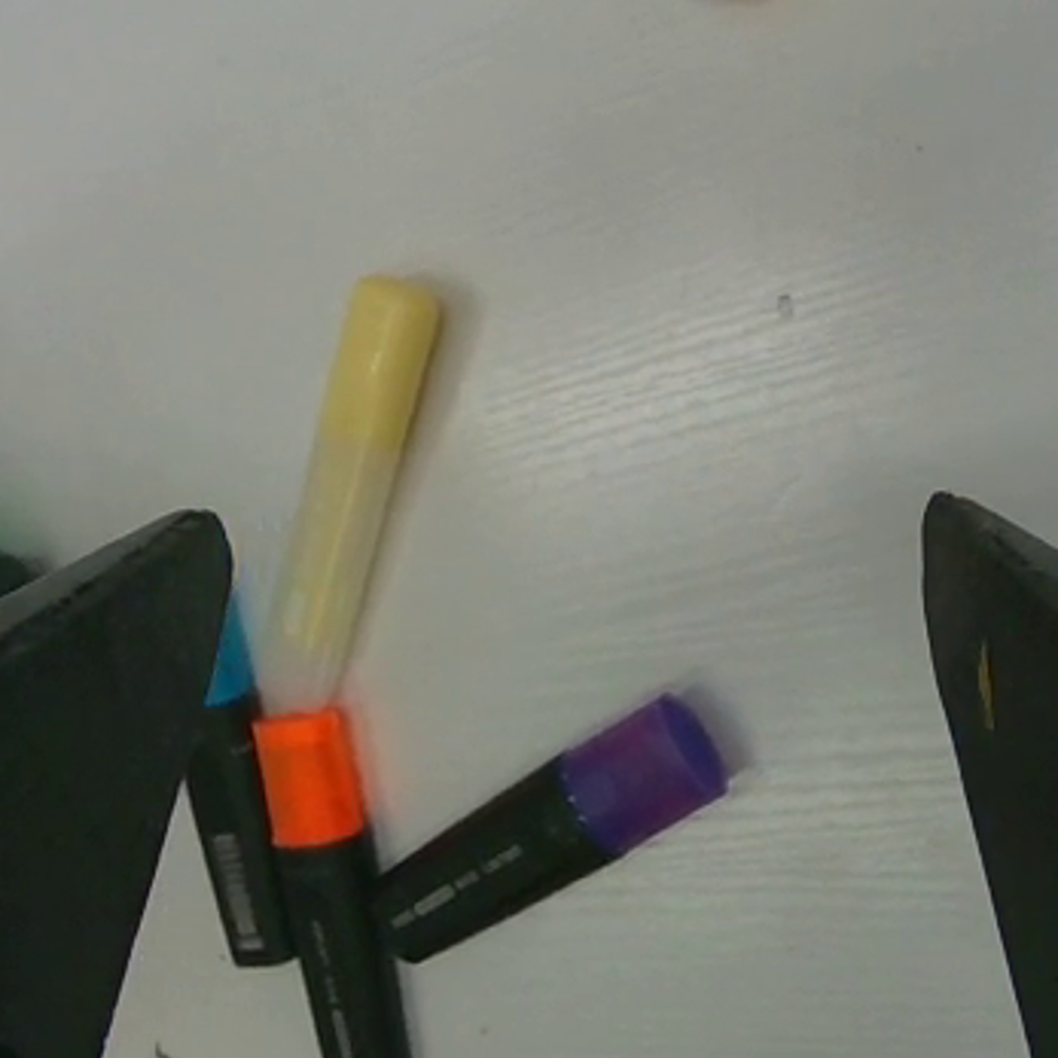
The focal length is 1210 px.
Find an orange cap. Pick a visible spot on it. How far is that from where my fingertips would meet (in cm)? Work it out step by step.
Where the fingertips would meet: pixel (570, 530), depth ≈ 14.9 cm
Orange cap: pixel (309, 775), depth ≈ 31.3 cm
Ahead = object depth - fingertip depth = 31.3 - 14.9 = 16.4 cm
Right of the fingertips ≈ -7.4 cm
Down from the fingertips ≈ 8.6 cm
Straight-line distance = √(ahead² + right² + down²) = √(16.4² + (-7.4)² + 8.6²) = 19.9 cm
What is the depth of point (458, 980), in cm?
31.1
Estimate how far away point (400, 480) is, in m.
0.315
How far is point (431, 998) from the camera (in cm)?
31.4
